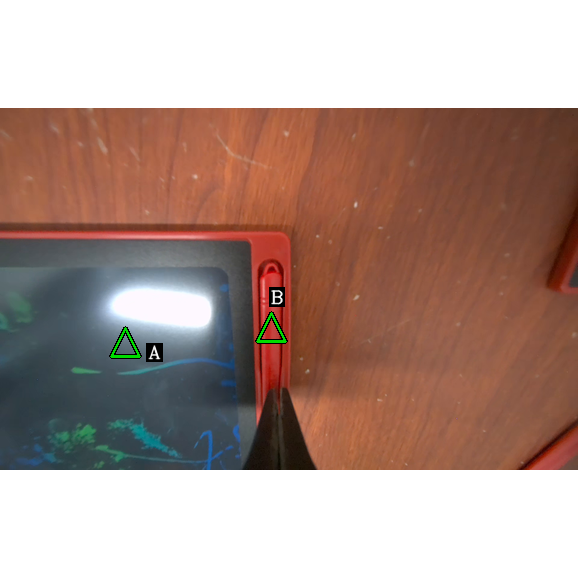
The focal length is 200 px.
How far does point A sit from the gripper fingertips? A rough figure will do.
The fingertips are 0.07 metres from point A.

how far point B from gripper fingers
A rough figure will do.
The gap is 0.04 metres.

